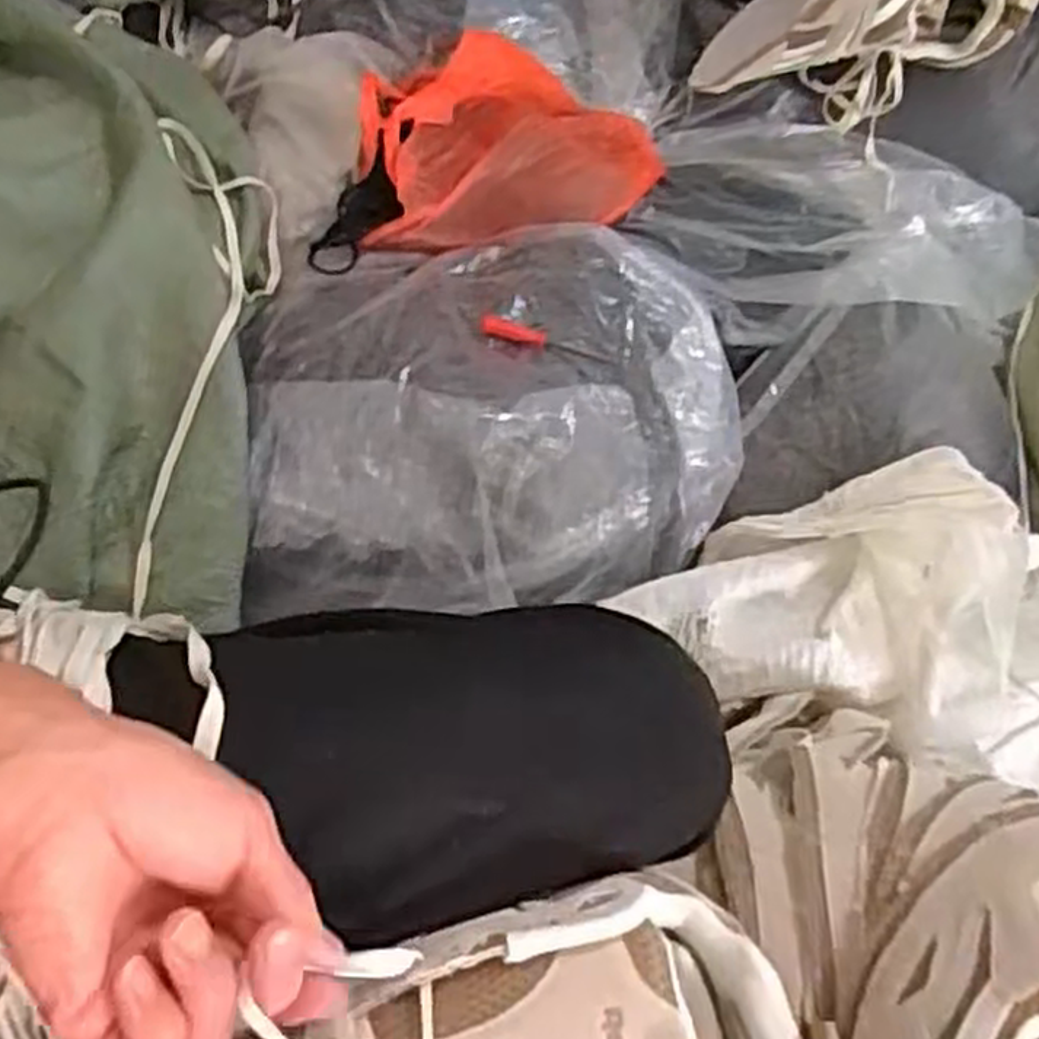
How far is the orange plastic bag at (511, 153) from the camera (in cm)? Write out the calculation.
Edges: (358, 149), (658, 149)
Actual size ≈ 26.1 cm
Apparent size = 658 − 358 = 300 px
Focal length ≈ 1040 px
Distance from the camera = focal length × actual size / apparent size = 1040 × 26.1 / 300 = 90.5 cm
